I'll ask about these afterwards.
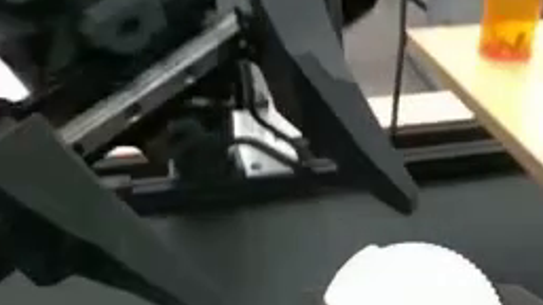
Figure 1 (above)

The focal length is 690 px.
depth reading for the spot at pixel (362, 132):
0.185 meters
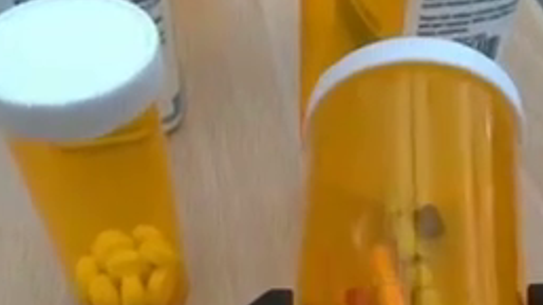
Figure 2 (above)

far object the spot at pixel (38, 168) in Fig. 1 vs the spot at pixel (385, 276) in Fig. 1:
the spot at pixel (38, 168) in Fig. 1
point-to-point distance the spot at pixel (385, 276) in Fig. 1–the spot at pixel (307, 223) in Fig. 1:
0.470 meters
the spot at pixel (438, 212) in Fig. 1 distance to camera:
0.572 meters
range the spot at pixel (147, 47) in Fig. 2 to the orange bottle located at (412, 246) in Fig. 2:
0.047 meters
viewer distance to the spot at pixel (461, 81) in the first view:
0.450 meters
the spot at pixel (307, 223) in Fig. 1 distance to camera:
0.565 meters
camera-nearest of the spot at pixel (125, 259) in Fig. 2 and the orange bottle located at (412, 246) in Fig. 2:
the orange bottle located at (412, 246) in Fig. 2
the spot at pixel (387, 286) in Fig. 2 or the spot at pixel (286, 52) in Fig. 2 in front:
the spot at pixel (387, 286) in Fig. 2
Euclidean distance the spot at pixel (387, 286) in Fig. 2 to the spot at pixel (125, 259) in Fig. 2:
0.052 meters
